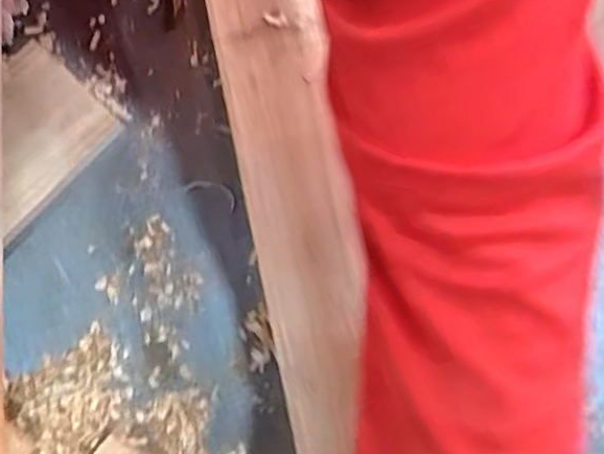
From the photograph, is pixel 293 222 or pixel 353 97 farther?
pixel 293 222

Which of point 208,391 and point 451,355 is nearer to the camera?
point 451,355

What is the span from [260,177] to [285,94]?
55 mm

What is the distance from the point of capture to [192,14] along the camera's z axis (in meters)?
0.411

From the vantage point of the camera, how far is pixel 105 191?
1.283 feet

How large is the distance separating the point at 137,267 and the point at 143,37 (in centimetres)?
15.0

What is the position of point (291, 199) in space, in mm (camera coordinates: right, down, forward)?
(-7, -17, 384)

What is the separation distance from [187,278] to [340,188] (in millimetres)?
107

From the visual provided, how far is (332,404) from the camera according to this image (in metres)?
0.368

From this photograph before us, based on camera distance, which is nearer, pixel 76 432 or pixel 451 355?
pixel 451 355

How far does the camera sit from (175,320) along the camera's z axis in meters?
0.383

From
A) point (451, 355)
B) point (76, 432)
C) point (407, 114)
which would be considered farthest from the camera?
point (76, 432)

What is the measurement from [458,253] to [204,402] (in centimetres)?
22.4

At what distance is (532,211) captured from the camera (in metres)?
0.200

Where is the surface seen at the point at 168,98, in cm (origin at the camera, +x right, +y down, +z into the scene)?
(-8.6, -8.2, 40.3)

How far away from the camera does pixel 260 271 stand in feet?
1.269

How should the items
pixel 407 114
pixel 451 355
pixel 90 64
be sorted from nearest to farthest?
pixel 407 114
pixel 451 355
pixel 90 64

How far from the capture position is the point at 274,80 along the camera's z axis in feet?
1.295

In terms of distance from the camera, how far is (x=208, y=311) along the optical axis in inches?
15.18

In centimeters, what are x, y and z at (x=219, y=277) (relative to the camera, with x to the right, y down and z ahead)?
(-5.0, 3.0, 38.8)

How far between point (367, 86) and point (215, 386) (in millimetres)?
238

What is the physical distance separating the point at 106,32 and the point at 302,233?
0.605 feet

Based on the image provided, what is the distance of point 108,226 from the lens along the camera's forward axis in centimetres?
38.8
